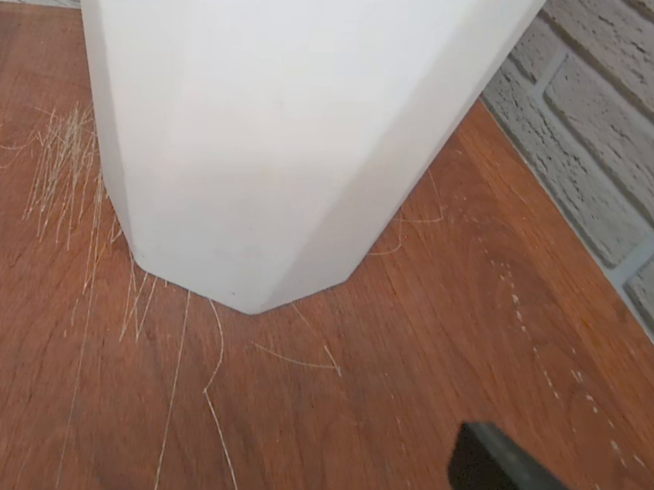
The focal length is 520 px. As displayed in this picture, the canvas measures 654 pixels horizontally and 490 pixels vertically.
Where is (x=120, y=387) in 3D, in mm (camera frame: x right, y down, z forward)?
(-94, 60, 233)

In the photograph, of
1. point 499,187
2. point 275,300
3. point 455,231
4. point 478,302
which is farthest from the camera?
point 499,187

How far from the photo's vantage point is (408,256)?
33.7 centimetres

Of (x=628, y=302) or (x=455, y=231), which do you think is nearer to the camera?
(x=455, y=231)

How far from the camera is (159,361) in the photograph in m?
0.246

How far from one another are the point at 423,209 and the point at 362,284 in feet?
0.265

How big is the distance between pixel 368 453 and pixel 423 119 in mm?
145

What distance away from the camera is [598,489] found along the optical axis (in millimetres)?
284

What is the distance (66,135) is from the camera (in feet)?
1.017

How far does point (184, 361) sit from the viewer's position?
250 millimetres

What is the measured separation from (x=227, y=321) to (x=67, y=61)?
23.5cm

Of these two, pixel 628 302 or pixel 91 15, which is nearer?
pixel 91 15

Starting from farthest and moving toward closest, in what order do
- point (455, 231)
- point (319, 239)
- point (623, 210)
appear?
point (623, 210) > point (455, 231) > point (319, 239)

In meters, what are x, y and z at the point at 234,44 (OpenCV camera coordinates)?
(-0.028, -0.056, 0.149)

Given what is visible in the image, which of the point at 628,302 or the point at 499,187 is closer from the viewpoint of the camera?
the point at 499,187

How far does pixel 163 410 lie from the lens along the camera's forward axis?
23.4 cm

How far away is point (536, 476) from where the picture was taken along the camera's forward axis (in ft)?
0.291

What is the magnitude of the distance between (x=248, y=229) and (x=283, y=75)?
8.1 centimetres

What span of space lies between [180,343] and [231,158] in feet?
0.349

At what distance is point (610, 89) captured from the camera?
0.434m

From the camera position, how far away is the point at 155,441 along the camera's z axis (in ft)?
0.740

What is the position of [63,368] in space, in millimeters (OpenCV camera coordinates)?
(-121, 53, 229)

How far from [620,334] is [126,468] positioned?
0.919 feet
